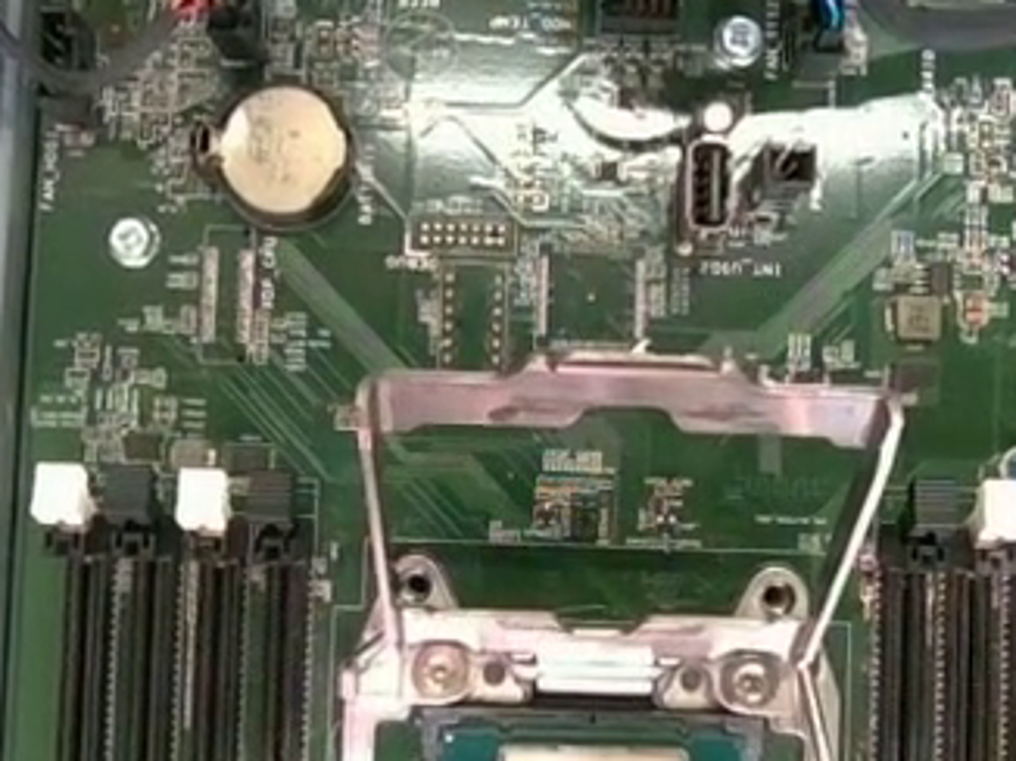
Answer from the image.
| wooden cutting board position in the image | can't see any wooden cutting board |
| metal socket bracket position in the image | (x=596, y=668) |
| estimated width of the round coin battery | 0.8 inches |
